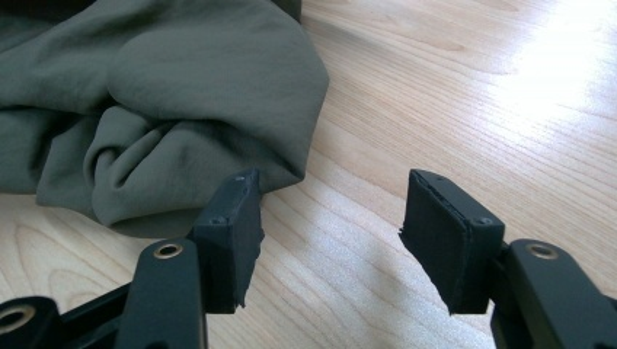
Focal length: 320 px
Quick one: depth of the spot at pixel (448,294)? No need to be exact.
about 75 millimeters
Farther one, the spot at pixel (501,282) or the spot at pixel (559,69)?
the spot at pixel (559,69)
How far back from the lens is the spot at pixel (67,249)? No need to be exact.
about 135 millimeters
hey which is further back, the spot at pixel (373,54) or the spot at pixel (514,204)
the spot at pixel (373,54)
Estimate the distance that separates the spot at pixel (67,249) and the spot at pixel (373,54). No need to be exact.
about 185 millimeters
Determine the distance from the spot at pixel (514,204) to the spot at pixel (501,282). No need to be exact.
about 88 millimeters
